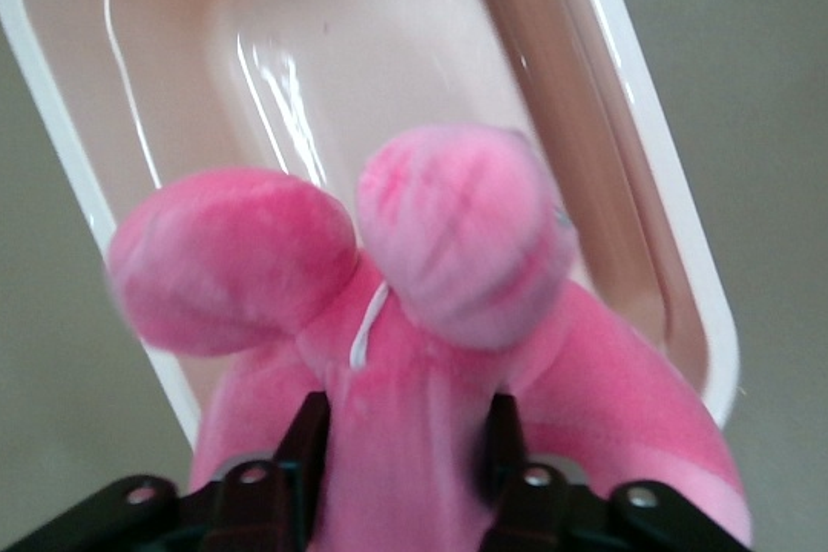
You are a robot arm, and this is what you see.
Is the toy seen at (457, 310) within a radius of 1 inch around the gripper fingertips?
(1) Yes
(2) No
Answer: 2
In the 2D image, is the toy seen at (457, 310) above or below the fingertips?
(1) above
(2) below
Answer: 1
